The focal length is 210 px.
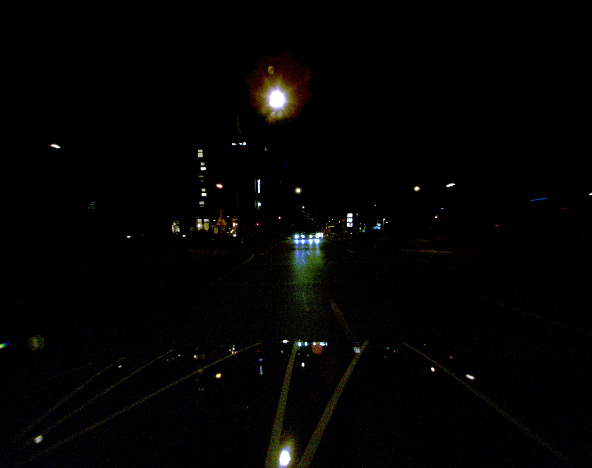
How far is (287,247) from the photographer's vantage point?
2199 centimetres

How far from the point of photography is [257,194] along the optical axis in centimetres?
4691

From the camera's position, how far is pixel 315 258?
12963 mm

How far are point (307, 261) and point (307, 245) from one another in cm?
1156

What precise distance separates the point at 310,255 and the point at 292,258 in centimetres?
180

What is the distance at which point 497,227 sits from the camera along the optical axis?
1486 inches

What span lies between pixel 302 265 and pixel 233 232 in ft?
112

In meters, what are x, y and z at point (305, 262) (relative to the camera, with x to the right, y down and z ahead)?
(0.47, 1.45, 11.49)

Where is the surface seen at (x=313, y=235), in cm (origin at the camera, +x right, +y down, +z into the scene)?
(364, -13, 4784)

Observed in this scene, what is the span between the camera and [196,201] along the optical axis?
45.9 metres

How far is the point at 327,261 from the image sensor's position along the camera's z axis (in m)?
11.5

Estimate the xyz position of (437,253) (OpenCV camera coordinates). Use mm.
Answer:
(8678, 1072, 12865)

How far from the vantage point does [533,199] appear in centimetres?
644

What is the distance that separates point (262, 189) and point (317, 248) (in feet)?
118

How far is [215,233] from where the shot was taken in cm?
4180

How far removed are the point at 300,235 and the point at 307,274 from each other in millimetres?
41796

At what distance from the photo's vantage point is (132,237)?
116 feet
